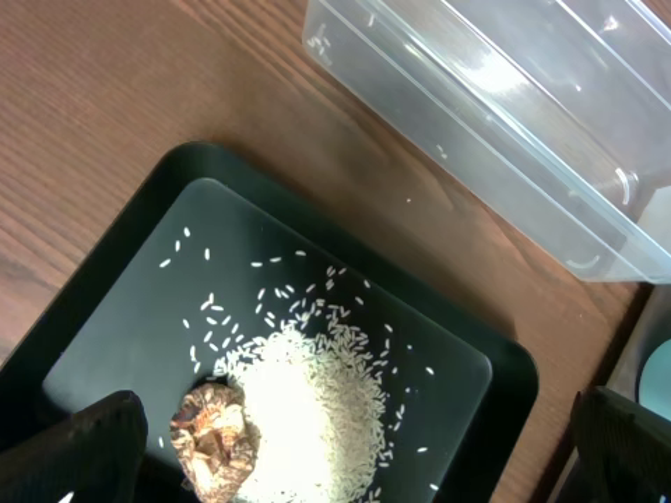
<question>How far is the rice at [316, 405] from me, looking through this camera?</question>
<answer>About 11.4in</answer>
<question>How far is the spot at pixel [325, 169] from me, looking through this camera?</question>
<answer>About 12.4in</answer>
<question>How far is the spot at pixel [541, 355] from me, looking through this camera?</question>
<answer>About 13.1in</answer>
<question>How far is the spot at pixel [294, 164] from me, looking through this camera?</question>
<answer>About 12.2in</answer>
<question>How far is the spot at pixel [298, 53] from me, looking through this camera?</question>
<answer>About 12.6in</answer>
